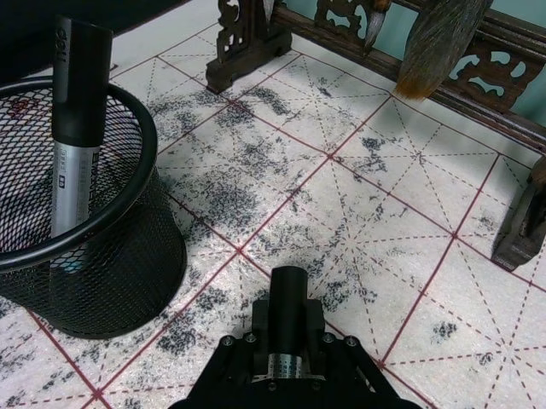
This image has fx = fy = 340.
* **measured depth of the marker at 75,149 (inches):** 5
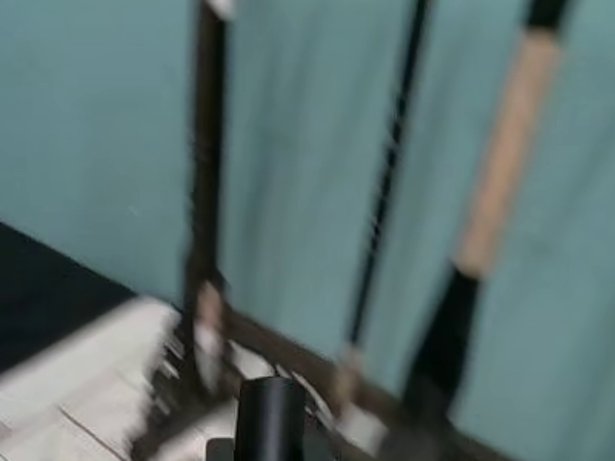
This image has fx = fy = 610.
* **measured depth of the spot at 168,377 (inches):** 15
